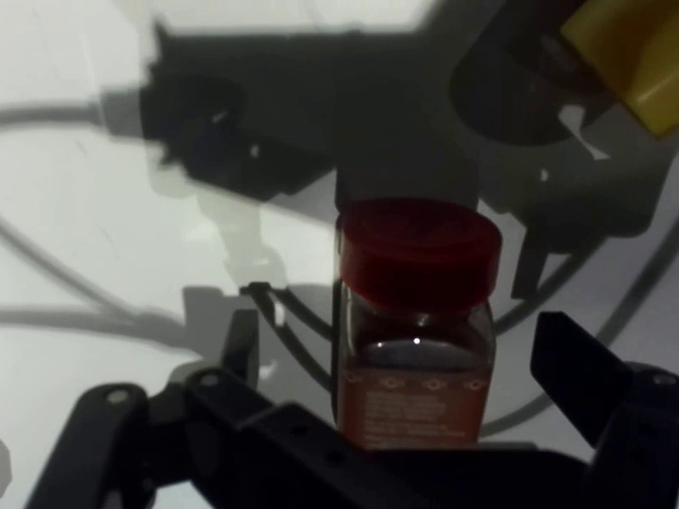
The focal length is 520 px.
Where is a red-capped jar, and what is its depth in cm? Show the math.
Position in the image: (419, 244)
Edge pixels: (339, 323), (492, 325)
Size in pixels = sqrt((492 - 339)^2 + (325 - 323)^2) = 153 px
Physical size ≈ 4.2 cm
Distance = focal length * physical size / size in pixels = 520 * 4.2 / 153 = 14.3 cm
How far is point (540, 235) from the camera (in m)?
0.166
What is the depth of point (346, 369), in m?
0.150
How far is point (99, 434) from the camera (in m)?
0.096
